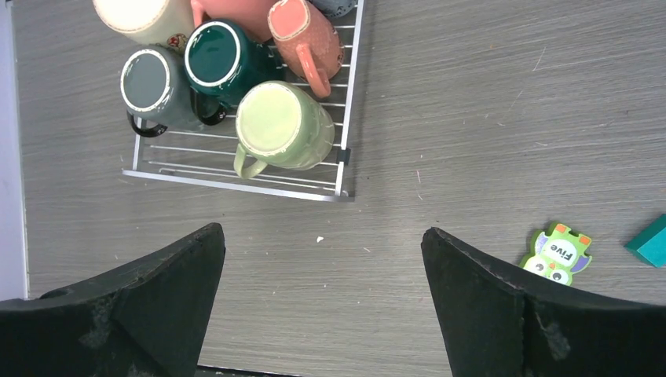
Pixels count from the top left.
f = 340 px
If the robot picked up the grey cup at pixel (162,101), would it need to carry it left or right to reach the pale green cup at pixel (285,129)?
Right

Is the straight-line distance from the robot's fingertips to the rack at pixel (184,157) at most 90 centimeters?
Yes

Is the pale green cup at pixel (285,129) supposed to come closer to the camera or go farther from the camera to get to the rack at pixel (184,157)?
Farther

